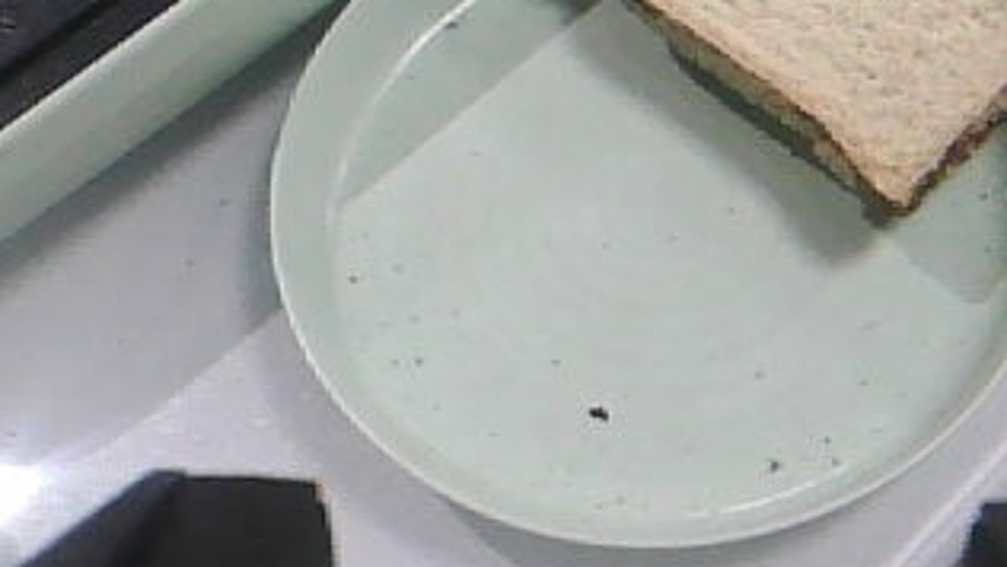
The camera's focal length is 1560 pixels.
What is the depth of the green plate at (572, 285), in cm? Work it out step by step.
Physical size ≈ 17.6 cm
Edge pixels: (291, 103), (975, 398)
Size in pixels = √((975 - 291)² + (398 - 103)²) = 745 px
Depth = focal length · physical size / size in pixels = 1560 · 17.6 / 745 = 36.9 cm
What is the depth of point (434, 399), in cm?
35.8
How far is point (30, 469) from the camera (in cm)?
36.3
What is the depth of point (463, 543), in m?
0.348
